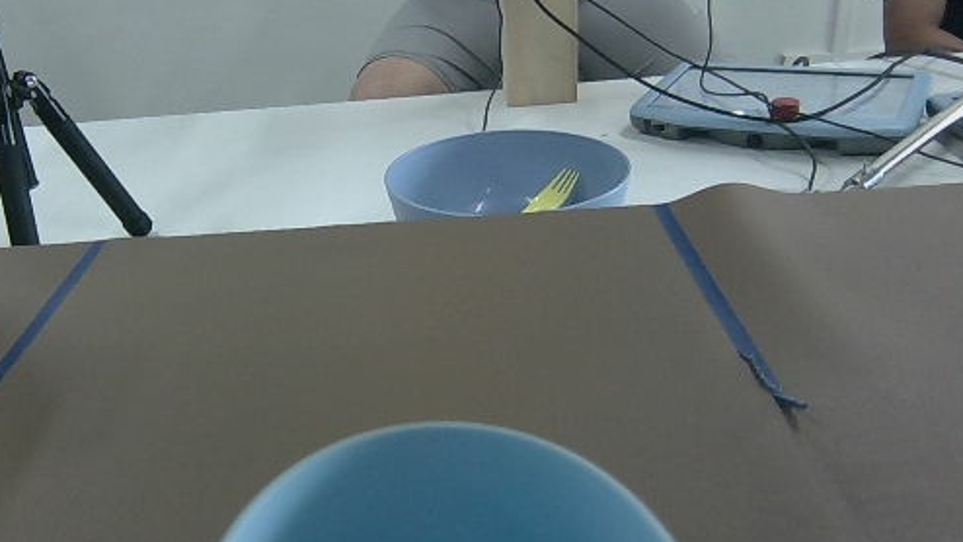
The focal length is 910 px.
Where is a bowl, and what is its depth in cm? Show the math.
Location: (480, 172)
Edges: (384, 180), (628, 164)
Size in pixels = sqrt((628 - 384)^2 + (180 - 164)^2) = 245 px
Actual size ≈ 19.7 cm
Distance = focal length * actual size / size in pixels = 910 * 19.7 / 245 = 73.2 cm
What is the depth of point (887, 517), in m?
0.35
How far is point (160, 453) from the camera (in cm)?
42.7
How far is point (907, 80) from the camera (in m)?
1.05
